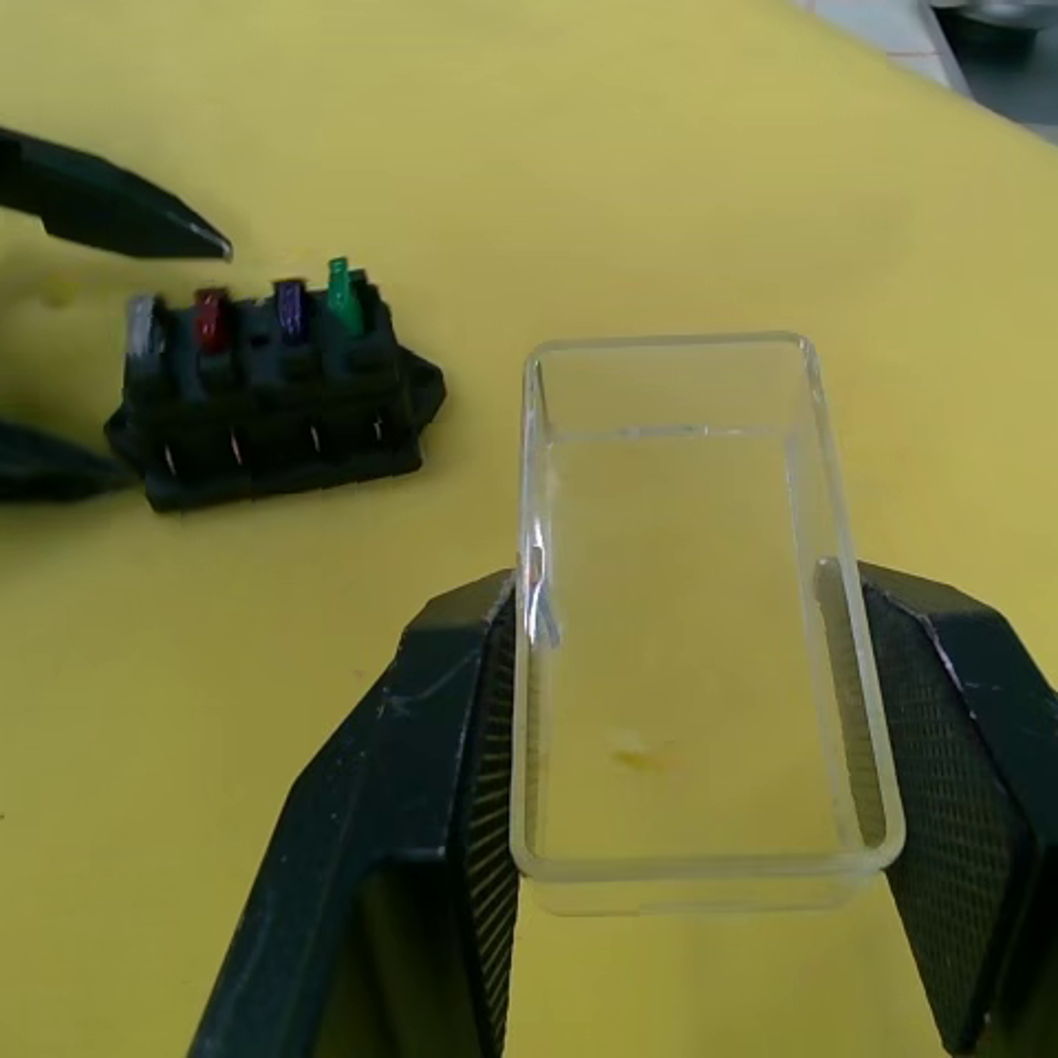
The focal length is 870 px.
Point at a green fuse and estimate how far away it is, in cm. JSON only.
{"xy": [342, 296], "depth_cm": 19.7}
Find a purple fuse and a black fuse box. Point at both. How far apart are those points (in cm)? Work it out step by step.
Purple fuse: pixel (287, 287), depth ≈ 19.7 cm
Black fuse box: pixel (287, 391), depth ≈ 18.8 cm
Difference across the image ≈ 2.5 cm
Depth difference = 19.7 - 18.8 = 0.9 cm
Distance = √(difference across the image² + depth difference²) = √(2.5² + 0.9²) = 2.7 cm
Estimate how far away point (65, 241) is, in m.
0.239
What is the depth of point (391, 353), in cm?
19.6
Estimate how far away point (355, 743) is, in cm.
6.6
